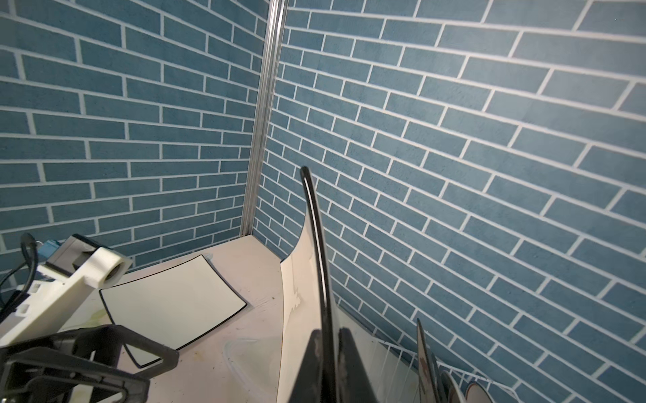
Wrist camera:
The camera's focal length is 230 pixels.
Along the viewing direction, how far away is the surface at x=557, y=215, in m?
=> 0.388
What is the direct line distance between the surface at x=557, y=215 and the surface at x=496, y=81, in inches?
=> 9.5
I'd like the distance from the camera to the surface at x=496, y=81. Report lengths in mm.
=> 404
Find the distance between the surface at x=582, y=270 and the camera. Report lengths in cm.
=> 38.1
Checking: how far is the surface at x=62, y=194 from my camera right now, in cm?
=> 45.3
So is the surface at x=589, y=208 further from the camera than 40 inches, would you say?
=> Nope.
